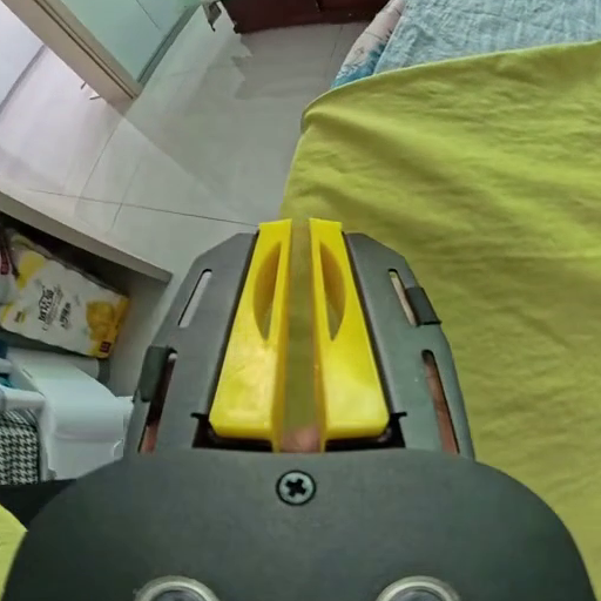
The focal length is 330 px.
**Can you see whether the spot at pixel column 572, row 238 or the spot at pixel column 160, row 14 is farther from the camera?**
the spot at pixel column 160, row 14

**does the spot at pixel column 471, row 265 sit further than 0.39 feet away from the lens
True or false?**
true

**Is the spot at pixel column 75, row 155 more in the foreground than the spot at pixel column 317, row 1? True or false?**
false

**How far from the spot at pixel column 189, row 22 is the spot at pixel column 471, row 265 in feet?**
9.9 feet

